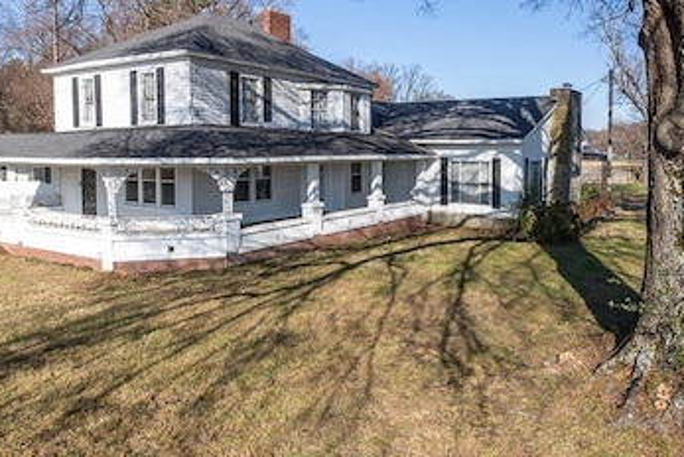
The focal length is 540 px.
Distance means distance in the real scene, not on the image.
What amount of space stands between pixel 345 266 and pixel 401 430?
7724 mm

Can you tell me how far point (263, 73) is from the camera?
1764 cm

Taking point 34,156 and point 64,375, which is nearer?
point 64,375

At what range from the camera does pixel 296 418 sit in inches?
237

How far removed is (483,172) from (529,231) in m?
4.52

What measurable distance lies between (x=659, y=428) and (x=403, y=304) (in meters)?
5.32

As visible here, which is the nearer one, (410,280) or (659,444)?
(659,444)

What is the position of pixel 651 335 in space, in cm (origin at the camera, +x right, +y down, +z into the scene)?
(319, 112, 518)

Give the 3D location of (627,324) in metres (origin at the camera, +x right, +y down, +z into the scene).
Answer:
(4.17, 1.41, 7.38)

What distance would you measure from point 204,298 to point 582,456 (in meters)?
7.81

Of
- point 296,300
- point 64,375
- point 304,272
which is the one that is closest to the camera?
point 64,375

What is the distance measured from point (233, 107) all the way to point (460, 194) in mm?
8881

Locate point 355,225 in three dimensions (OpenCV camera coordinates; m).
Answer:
(0.57, -0.15, 17.90)

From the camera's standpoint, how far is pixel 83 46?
36.8 meters

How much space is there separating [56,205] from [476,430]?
19.2 metres

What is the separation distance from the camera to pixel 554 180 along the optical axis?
21.4 m

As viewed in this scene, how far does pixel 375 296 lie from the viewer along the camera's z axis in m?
10.3

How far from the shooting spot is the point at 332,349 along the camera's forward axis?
779 centimetres

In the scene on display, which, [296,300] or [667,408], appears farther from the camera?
[296,300]

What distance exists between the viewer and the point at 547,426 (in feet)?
17.1

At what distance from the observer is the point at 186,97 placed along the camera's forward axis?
642 inches

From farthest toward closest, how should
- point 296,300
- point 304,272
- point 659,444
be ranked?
point 304,272 > point 296,300 > point 659,444

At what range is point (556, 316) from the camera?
8493 mm
